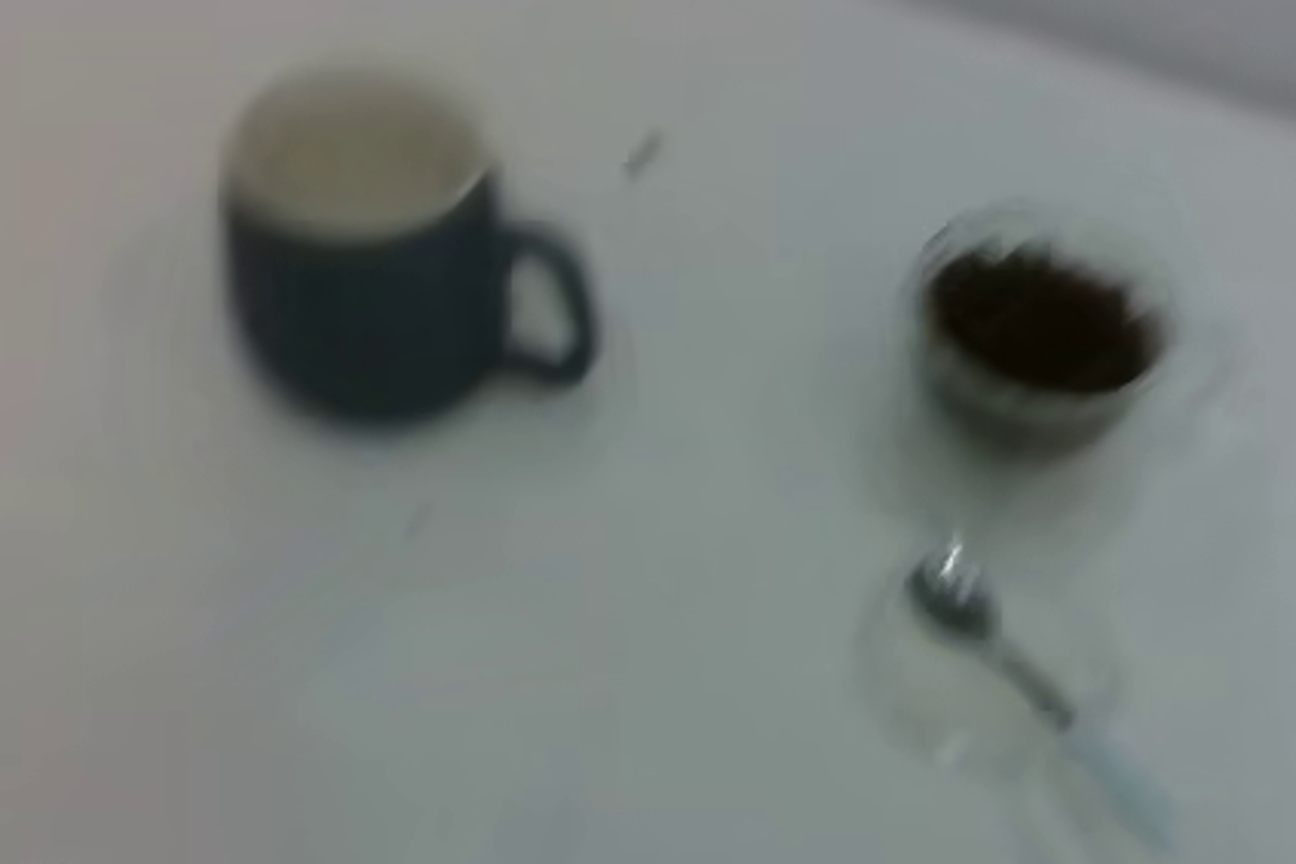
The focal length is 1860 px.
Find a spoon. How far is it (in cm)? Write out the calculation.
Location: (951, 592)
Opposite edges: (923, 558), (1167, 854)
Apparent span = √((1167 - 923)² + (854 - 558)²) = 384 px
True span ≈ 12.4 cm
Distance = focal length × true span / apparent span = 1860 × 12.4 / 384 = 60.1 cm
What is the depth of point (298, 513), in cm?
58.9
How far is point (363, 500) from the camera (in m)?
0.594
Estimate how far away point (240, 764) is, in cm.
53.9
